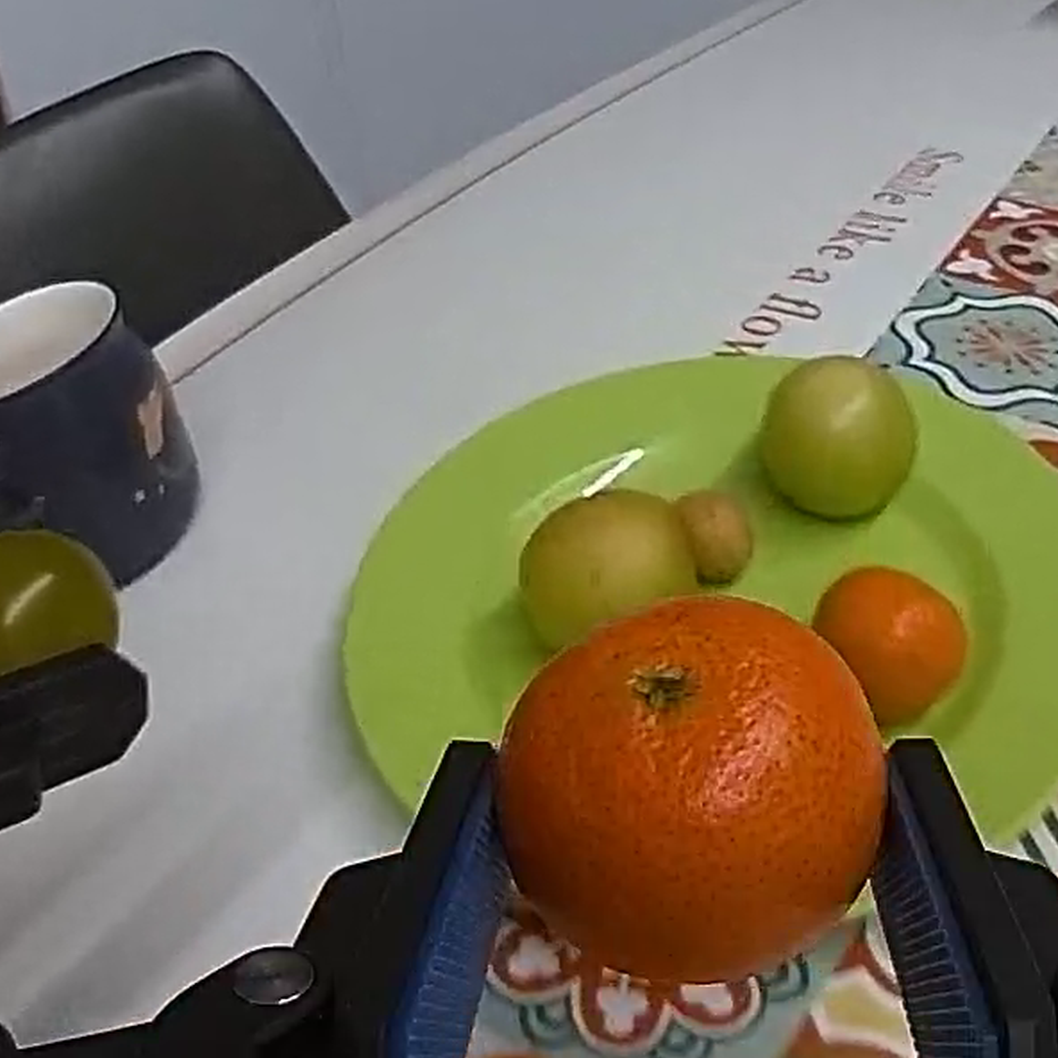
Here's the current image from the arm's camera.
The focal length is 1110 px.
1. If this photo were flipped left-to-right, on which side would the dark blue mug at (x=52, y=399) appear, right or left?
Right.
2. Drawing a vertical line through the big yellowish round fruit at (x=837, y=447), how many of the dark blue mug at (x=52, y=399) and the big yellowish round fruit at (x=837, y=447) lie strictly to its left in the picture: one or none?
One.
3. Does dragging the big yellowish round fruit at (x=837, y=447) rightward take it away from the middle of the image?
Yes.
